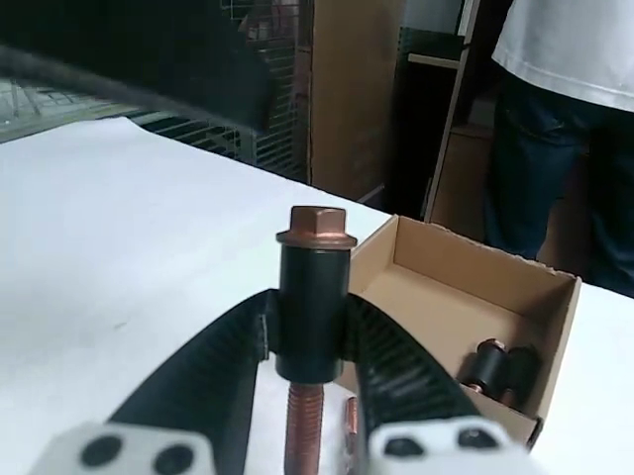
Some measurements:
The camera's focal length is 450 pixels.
The estimated distance from the sleeve seen at (311, 297) to the bolt seen at (315, 225) is 2.2 cm.
Looking at pixel (511, 171) and the sleeve seen at (311, 297), what sits nearer the lens is the sleeve seen at (311, 297).
Comparing the bolt seen at (315, 225) with pixel (344, 168), the object at greater depth is pixel (344, 168).
Of pixel (601, 84) and pixel (489, 415), the more distant from the viewpoint is pixel (601, 84).
The nearer to the camera, of pixel (210, 386) and pixel (382, 280), is pixel (210, 386).
The range from the camera to pixel (500, 125) is 101.6 cm.
Pixel (382, 280) and pixel (489, 415) sit about 17.6 cm from each other.
Pixel (210, 386) and pixel (344, 168) sit about 146.8 cm from each other.
